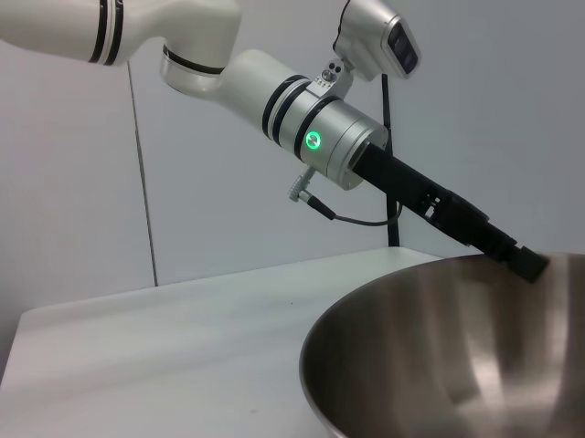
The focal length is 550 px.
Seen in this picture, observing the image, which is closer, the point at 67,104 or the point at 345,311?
the point at 345,311

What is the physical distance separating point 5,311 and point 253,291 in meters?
0.33

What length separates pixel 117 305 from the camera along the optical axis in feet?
2.42

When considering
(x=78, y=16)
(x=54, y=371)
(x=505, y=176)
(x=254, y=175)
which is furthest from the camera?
(x=254, y=175)

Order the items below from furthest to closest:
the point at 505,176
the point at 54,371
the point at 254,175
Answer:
the point at 254,175
the point at 505,176
the point at 54,371

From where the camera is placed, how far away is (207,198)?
81.0cm

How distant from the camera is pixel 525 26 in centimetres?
63.5

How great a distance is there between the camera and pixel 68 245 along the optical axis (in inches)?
29.87

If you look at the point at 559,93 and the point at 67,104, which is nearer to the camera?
the point at 559,93

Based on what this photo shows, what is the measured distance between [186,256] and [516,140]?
47.4 centimetres

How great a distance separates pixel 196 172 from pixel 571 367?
0.56 meters

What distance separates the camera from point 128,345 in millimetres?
599

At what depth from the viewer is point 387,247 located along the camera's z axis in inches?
36.16

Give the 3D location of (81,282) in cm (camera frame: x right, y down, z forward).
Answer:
(-30.0, 8.6, 77.1)

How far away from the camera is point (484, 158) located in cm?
72.2

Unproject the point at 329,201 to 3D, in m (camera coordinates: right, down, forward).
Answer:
(0.049, -0.030, 0.876)

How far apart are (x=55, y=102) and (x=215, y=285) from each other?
1.059 feet

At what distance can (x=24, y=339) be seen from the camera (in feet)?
2.11

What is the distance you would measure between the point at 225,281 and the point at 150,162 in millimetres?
199

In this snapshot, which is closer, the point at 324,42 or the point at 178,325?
the point at 178,325

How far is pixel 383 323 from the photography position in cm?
41.2

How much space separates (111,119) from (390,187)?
0.48 metres

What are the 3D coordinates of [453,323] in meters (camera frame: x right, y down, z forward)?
(0.119, 0.079, 0.427)
